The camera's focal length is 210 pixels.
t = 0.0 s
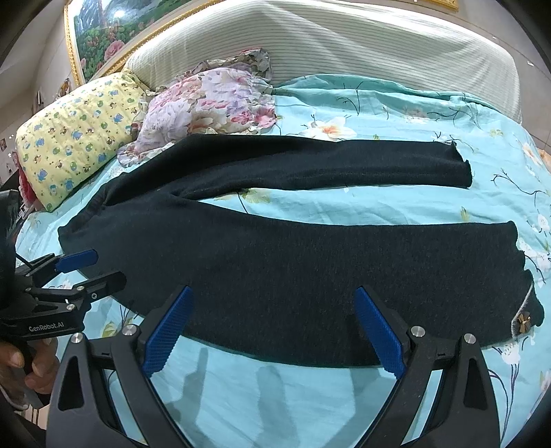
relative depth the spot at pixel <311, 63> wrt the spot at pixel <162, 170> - 3.7 inches
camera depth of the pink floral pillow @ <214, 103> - 16.8 inches
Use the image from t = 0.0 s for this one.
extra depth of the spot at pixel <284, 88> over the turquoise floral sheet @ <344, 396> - 14.3 inches
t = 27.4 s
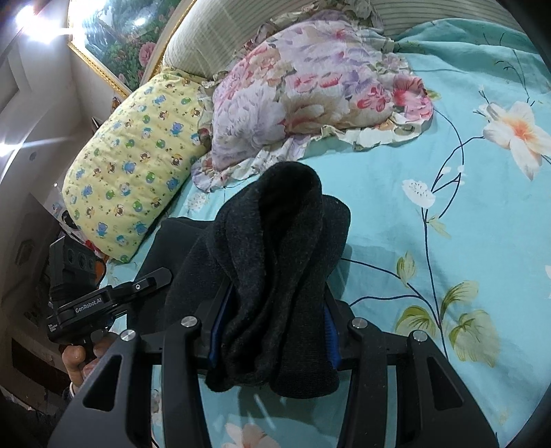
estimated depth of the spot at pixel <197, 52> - 14.5 inches
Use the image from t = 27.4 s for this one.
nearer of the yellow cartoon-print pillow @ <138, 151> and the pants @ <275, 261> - the pants
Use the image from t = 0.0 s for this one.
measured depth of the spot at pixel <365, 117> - 14.9 inches
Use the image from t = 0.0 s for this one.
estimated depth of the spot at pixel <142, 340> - 2.4 inches
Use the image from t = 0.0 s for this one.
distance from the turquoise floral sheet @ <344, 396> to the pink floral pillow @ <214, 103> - 21.6 inches
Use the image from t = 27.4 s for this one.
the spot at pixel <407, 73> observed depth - 7.2 inches
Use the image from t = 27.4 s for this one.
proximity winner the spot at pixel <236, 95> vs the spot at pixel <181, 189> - the spot at pixel <236, 95>
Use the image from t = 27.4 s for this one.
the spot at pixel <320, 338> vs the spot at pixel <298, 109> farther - the spot at pixel <298, 109>
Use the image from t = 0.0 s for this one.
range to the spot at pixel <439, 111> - 12.8 inches
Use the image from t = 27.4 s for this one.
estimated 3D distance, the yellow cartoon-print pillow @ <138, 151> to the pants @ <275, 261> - 20.3 inches
